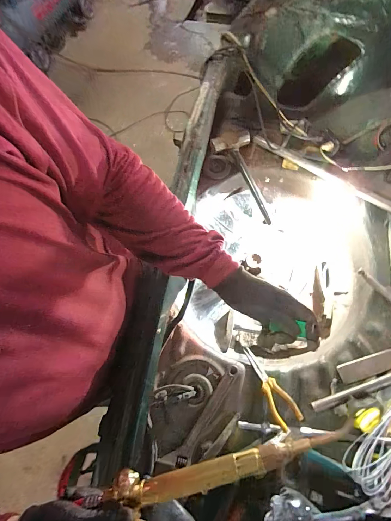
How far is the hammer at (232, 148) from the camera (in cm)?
89.4
